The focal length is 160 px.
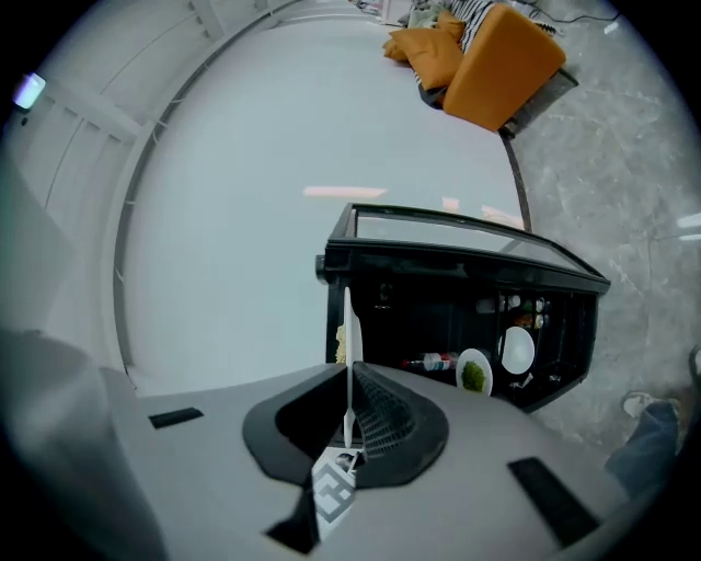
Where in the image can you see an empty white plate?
(518, 350)

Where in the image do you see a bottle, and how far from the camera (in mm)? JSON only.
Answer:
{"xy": [436, 362], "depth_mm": 494}

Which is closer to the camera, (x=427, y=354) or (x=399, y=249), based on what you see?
(x=399, y=249)

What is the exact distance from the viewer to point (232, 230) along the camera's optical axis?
0.615 meters

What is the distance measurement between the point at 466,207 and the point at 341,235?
0.689 meters

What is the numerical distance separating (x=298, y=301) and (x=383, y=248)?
0.481 m

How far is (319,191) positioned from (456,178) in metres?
0.613

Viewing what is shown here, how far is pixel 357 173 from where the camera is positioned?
61.0 centimetres

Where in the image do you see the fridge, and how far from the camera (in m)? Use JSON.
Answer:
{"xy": [459, 318], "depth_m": 0.544}

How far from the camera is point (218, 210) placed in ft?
2.019

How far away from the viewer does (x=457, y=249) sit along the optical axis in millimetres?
212

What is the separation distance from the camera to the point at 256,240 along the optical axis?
0.614m

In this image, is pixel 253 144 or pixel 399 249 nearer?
pixel 399 249

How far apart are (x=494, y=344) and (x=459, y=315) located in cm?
18.0

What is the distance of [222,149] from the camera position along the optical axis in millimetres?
617

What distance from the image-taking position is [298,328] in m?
0.608

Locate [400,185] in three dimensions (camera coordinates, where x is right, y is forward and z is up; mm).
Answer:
(200, 608, 390)

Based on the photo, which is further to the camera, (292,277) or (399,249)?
(292,277)

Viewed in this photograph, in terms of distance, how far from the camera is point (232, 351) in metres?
0.603

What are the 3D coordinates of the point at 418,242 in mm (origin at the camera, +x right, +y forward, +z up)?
(92, 214, 53)
